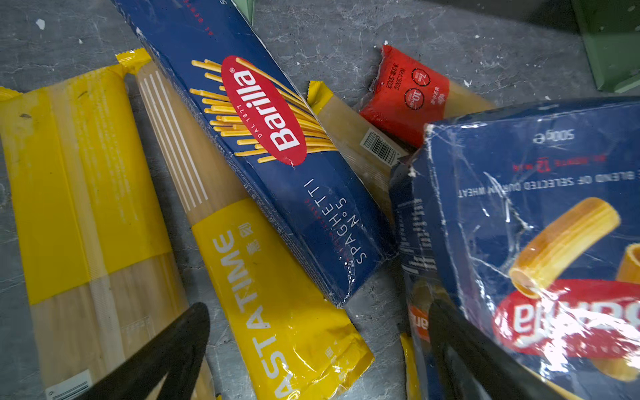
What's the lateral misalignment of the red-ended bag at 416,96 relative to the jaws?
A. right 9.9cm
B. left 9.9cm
A
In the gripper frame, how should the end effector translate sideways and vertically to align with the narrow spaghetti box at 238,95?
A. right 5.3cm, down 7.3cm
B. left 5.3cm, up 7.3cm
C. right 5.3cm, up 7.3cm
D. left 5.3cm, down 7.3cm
B
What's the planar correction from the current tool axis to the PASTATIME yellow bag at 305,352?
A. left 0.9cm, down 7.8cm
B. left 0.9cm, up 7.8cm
A
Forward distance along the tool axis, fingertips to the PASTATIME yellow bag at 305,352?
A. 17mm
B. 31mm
B
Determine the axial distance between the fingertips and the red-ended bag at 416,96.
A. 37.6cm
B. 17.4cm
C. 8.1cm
B
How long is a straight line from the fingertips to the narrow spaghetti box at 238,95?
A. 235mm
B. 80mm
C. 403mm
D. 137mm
D
